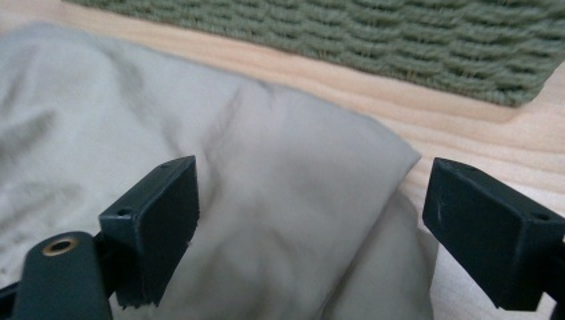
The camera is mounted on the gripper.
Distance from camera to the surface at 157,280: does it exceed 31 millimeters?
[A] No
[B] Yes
B

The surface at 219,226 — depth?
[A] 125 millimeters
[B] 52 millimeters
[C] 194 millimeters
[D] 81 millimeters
A

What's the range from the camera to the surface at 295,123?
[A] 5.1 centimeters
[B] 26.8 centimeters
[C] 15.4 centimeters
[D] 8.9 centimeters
C

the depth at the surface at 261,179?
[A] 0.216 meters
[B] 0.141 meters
B

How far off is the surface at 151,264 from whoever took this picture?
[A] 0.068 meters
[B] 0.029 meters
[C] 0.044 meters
A

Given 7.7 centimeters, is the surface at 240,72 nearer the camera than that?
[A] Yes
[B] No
B

